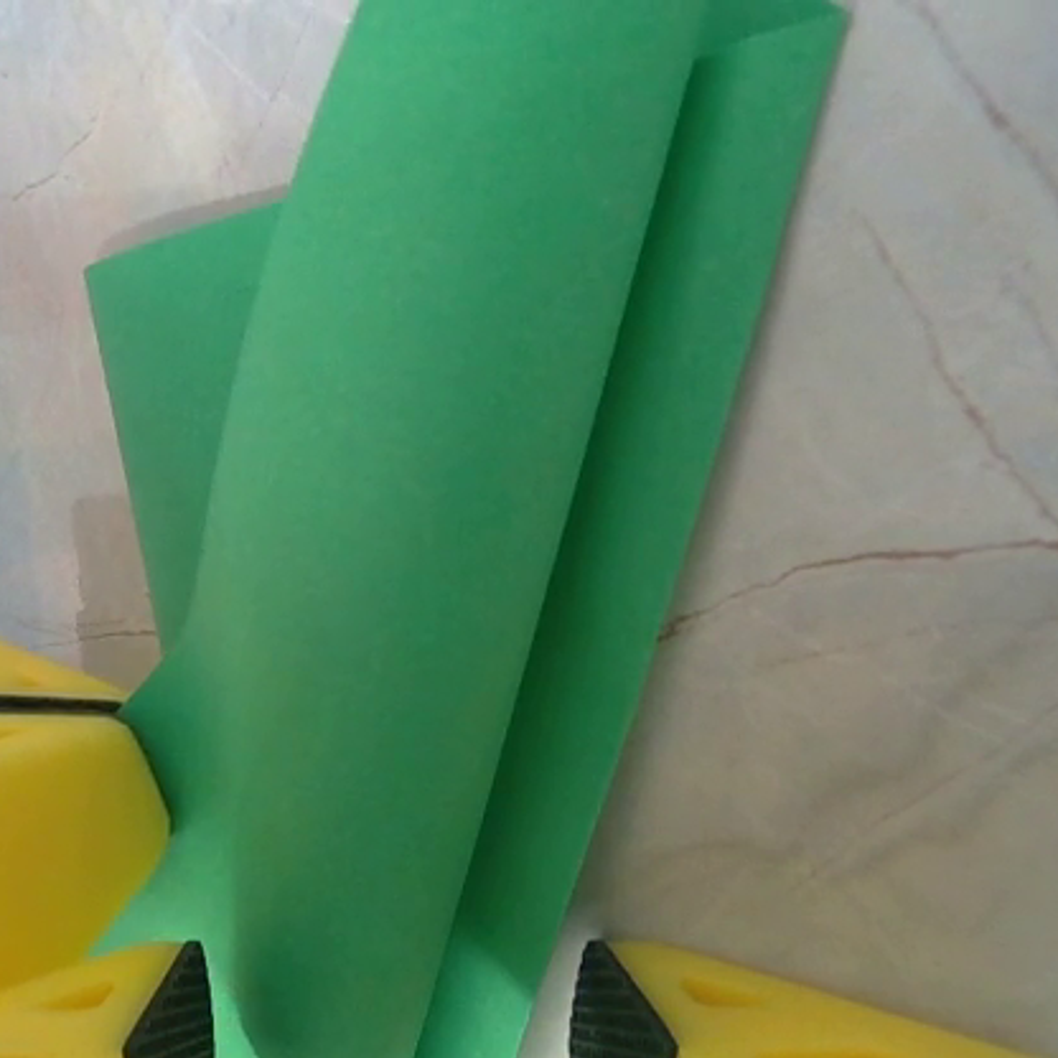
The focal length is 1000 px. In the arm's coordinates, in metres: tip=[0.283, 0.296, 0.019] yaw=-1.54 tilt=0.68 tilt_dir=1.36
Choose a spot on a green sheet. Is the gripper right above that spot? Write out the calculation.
Green sheet: pixel (420, 471)
Going straight down, the gripper lands at: (398, 990)
Gap right in the image ≈ 0.008 m
Gap up in the image ≈ 0.050 m
Image right, in the arm's axes = (cos(yaw), sin(yaw)) = (cos(-1.54), sin(-1.54)) = (0.031, -1.000)
Image up, in the arm's axes = (-sin(yaw), cos(yaw)) = (1.000, 0.031)
Move = gap right × image right + gap up × image up = 0.008 × (0.031, -1.000) + 0.050 × (1.000, 0.031) = (0.050, -0.006) m
New position = tip + move = (0.283, 0.296) + (0.050, -0.006) = (0.333, 0.290) m
Length of the move = √(0.050² + (-0.006)²) = 0.050 m
Lined up (within 0.02 m)? 0.050 ≥ 0.02, so no
